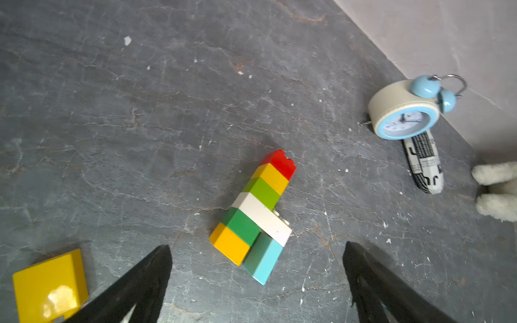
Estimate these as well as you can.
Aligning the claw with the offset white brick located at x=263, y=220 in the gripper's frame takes 0.6 cm to the right and 5.5 cm down.
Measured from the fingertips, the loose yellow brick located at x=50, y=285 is 16.3 cm away.
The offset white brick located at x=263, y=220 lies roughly 9.5 cm from the fingertips.
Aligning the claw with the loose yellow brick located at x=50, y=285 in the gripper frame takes 15.3 cm to the left and 5.3 cm down.
